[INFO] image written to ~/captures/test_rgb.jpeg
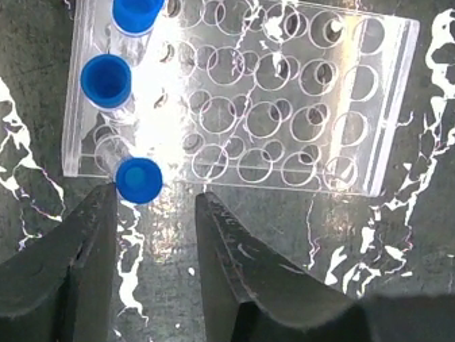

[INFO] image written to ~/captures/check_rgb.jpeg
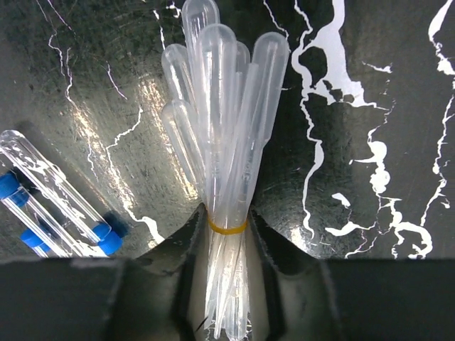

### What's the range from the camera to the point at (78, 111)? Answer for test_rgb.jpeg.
21.5 cm

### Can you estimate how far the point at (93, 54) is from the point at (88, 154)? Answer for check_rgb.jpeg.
5.3 cm

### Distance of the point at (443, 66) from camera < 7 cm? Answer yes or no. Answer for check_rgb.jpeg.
no

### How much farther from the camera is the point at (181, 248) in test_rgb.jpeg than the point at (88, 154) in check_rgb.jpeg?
10.6 cm

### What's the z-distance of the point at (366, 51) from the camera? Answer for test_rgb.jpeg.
24.8 cm

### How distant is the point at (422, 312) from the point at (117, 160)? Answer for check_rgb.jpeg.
14.2 cm

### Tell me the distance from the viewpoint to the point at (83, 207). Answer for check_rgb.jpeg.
16.8 cm

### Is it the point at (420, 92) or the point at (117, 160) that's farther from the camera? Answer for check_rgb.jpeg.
the point at (117, 160)

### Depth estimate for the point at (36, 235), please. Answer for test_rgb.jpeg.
22.7 cm

